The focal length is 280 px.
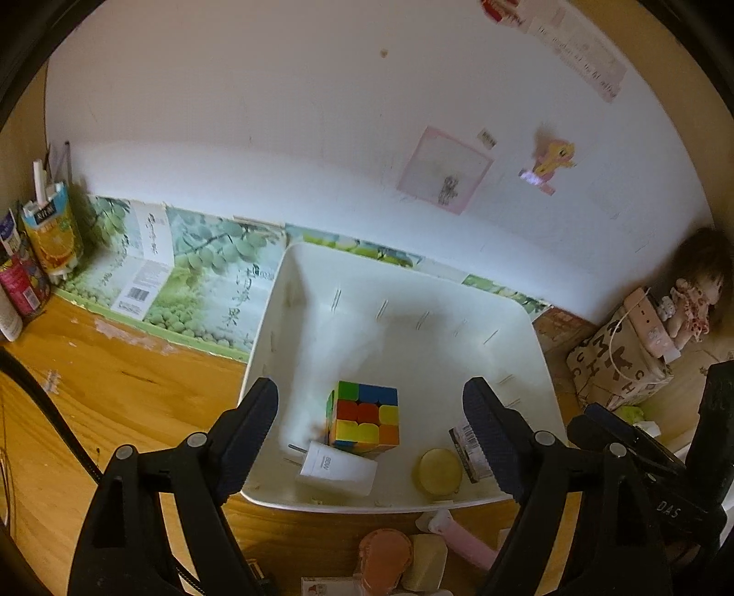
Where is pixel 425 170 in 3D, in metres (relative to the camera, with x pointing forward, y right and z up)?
(0.235, 0.054, 0.126)

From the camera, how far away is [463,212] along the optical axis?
10.46 inches

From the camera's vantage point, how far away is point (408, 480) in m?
0.240

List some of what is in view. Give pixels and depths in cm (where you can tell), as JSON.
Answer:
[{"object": "pink comb", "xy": [464, 540]}, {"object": "white bin", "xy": [527, 321], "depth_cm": 33.2}, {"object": "colourful puzzle cube", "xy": [364, 420], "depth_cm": 21.8}, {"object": "clear plastic box", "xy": [467, 451]}, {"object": "printed bag", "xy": [619, 361]}, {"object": "doll", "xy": [688, 298]}]

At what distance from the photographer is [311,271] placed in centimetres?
31.2

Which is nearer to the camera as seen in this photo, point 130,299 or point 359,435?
point 359,435

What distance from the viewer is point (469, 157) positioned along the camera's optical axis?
22.1 cm

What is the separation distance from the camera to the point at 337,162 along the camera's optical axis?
231 mm

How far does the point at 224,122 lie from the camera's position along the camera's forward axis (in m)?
0.193

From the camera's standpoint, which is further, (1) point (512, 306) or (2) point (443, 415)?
(1) point (512, 306)

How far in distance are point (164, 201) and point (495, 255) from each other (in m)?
0.392

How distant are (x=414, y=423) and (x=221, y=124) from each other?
362mm

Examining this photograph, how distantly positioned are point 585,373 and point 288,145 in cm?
57.2

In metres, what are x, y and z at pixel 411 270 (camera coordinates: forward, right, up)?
(0.314, 0.050, 0.041)

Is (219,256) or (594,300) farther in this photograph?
(594,300)

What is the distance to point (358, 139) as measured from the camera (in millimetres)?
215

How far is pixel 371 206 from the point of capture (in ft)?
0.869

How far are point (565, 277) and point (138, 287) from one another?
1.882ft
